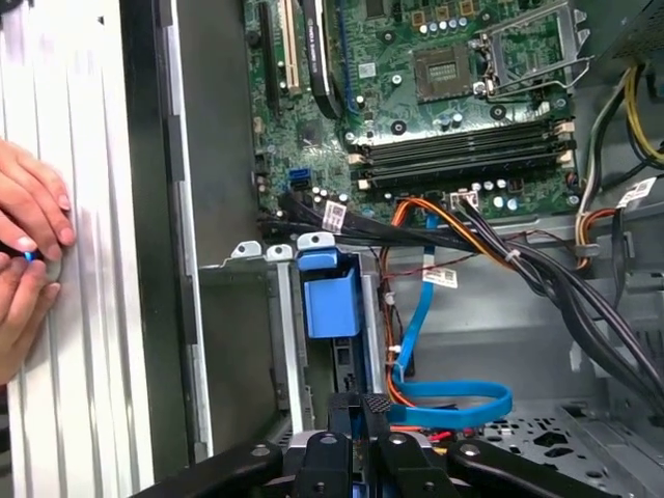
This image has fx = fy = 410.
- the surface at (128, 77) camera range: 7.6 inches.
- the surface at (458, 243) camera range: 10.5 inches.
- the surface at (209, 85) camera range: 9.7 inches.
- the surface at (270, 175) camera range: 13.6 inches.
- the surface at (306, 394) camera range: 7.7 inches.
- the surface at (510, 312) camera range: 12.7 inches.
